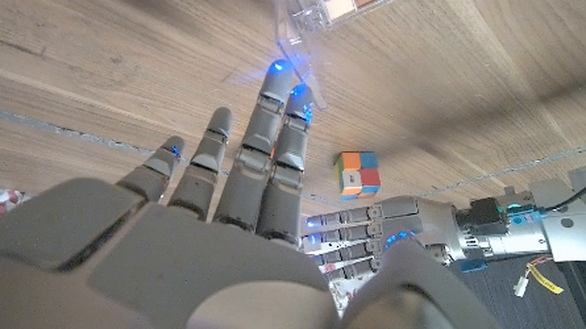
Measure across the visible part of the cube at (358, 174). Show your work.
Physical size: about 5.7 cm
Edges: (336, 176), (378, 173)
Apparent size = sqrt((378 - 336)^2 + (176 - 173)^2) = 42 px
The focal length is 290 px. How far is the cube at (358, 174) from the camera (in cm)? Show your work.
Distance from the camera = focal length * physical size / apparent size = 290 * 5.7 / 42 = 39.4 cm
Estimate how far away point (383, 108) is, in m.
0.333
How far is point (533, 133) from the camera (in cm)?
39.3
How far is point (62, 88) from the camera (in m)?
0.289
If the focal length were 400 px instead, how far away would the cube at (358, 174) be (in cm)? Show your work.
Distance from the camera = focal length * physical size / apparent size = 400 * 5.7 / 42 = 54.3 cm
